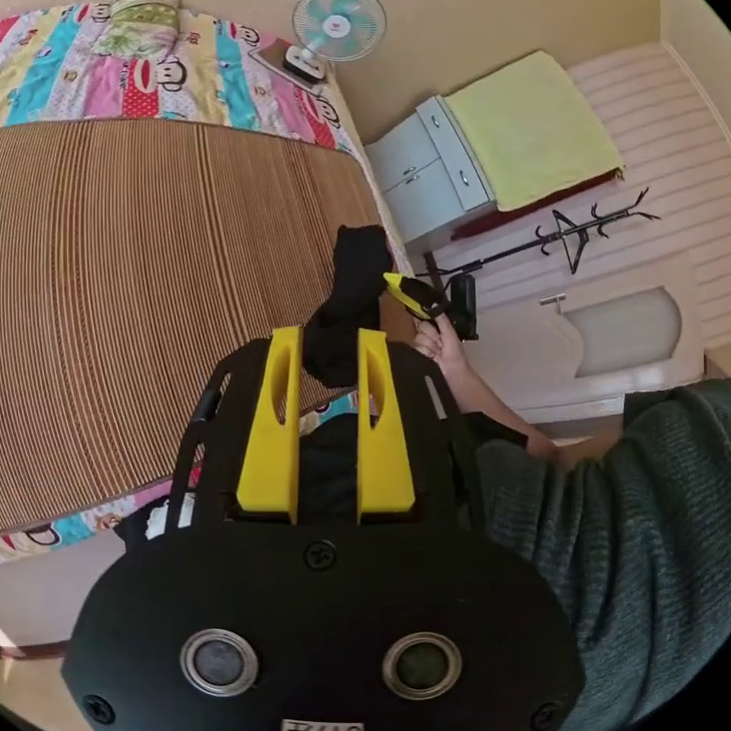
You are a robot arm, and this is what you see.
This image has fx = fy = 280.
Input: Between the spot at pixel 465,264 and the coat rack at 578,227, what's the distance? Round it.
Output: about 103 centimetres
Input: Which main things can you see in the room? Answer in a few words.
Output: Bed, fan, cabinet, coat rack, door, black cloth
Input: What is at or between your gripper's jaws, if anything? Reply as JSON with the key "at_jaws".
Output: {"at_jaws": "black cloth"}
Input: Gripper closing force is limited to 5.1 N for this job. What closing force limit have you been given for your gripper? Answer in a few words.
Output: 5.1 N
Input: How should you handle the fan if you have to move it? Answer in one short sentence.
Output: Hold it by its base or stand and avoid pressing on the blade guard.
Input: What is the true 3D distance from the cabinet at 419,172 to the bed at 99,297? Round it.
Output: about 223 centimetres
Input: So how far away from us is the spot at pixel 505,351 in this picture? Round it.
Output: about 245 centimetres
